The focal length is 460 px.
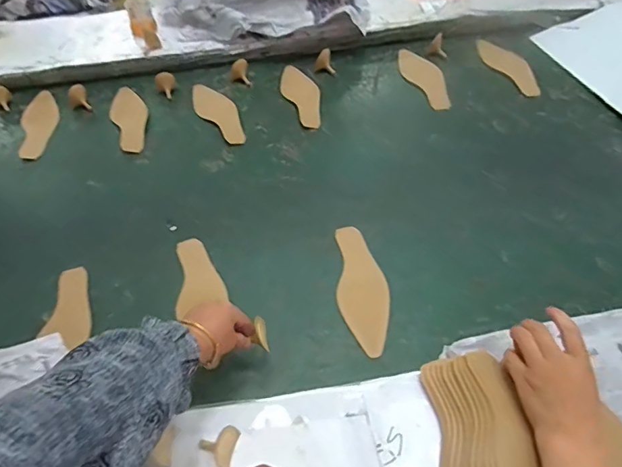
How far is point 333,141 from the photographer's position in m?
0.959

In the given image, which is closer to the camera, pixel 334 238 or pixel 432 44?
pixel 334 238

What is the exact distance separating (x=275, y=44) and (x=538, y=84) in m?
0.624

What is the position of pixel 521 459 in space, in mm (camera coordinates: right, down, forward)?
(219, 237, 484)

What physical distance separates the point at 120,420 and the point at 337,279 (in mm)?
420

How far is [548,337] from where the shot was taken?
523 millimetres

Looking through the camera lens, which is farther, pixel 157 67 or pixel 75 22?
pixel 75 22

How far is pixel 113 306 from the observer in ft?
2.388

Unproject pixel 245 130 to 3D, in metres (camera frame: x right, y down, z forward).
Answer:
(-0.142, -0.220, 0.975)

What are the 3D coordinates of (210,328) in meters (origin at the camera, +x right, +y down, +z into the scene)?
(-0.122, 0.115, 0.545)

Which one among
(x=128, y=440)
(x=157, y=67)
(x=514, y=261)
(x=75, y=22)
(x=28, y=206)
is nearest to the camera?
(x=128, y=440)

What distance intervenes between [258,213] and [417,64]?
587 mm

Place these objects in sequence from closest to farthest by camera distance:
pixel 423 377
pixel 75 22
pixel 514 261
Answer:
pixel 423 377, pixel 514 261, pixel 75 22

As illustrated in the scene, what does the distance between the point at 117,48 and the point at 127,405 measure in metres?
1.067

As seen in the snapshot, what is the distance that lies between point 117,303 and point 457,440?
0.540 metres

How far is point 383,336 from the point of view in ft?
2.203

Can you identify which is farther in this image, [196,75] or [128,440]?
[196,75]

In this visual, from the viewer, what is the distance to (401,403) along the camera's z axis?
0.575 metres

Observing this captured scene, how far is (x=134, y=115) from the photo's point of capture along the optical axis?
1008 millimetres

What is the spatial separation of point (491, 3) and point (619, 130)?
49.3 centimetres

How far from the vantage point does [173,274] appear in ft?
2.483

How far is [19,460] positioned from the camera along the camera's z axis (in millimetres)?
299

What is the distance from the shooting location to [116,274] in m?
0.756
